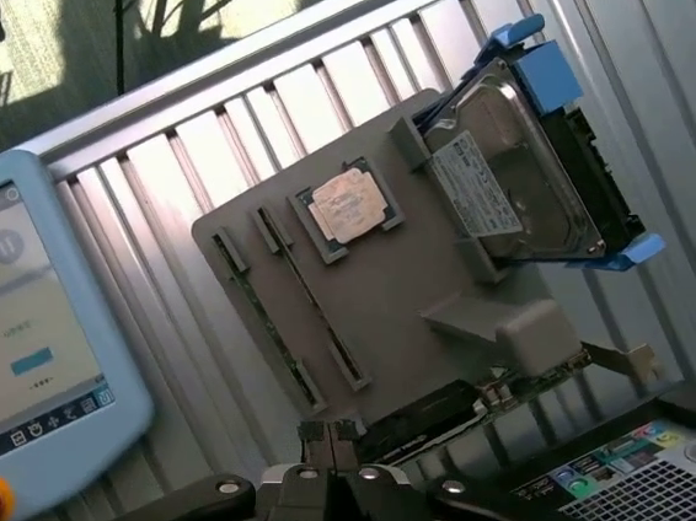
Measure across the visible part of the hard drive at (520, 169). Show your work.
Actual size ≈ 10.2 cm
Edge pixels: (470, 79), (570, 260)
Size in pixels = √((570 − 470)² + (260 − 79)²) = 207 px
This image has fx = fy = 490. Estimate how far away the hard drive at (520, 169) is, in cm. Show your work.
Distance = focal length × actual size ÷ size in pixels = 490 × 10.2 ÷ 207 = 24.1 cm
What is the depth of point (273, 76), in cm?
35.3
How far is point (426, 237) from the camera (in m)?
0.351
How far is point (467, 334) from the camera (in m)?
0.277
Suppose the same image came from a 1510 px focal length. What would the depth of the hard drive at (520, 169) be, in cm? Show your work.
Distance = focal length × actual size ÷ size in pixels = 1510 × 10.2 ÷ 207 = 74.4 cm
